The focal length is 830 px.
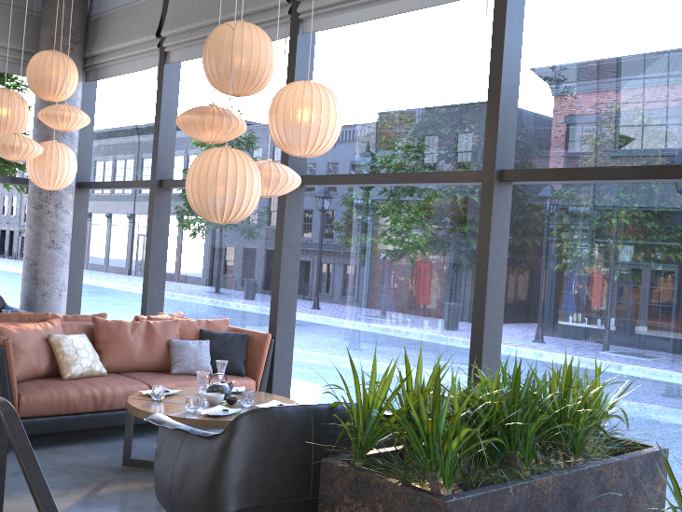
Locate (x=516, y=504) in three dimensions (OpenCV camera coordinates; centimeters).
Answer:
(72, 102, 341)

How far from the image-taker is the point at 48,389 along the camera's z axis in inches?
217

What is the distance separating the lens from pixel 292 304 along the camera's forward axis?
6852 millimetres

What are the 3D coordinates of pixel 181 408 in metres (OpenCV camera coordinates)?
(-0.96, 0.92, 5.00)

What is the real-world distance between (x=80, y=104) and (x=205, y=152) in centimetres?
501

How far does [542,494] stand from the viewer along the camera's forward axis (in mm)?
3539

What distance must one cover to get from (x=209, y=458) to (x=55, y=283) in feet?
20.4

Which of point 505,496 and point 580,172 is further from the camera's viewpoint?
point 580,172

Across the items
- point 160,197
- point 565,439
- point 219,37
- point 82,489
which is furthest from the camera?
point 160,197

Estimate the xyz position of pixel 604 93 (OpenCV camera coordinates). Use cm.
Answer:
(748, -462, 2350)

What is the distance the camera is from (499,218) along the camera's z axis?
530 cm

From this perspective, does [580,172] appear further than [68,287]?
No

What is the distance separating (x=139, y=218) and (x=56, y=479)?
40013 millimetres

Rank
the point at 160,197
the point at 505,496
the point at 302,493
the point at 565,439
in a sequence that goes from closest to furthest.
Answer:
the point at 505,496 < the point at 302,493 < the point at 565,439 < the point at 160,197

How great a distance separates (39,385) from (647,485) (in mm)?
3854

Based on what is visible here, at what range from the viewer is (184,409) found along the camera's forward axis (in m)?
4.98

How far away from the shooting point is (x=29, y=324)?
19.4 ft

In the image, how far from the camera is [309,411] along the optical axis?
3729 millimetres

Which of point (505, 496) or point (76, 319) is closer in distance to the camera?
point (505, 496)

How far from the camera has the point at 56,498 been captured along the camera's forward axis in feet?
14.7

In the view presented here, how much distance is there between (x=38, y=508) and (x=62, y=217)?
7.20m

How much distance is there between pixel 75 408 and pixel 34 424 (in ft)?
0.91

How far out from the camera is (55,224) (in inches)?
362
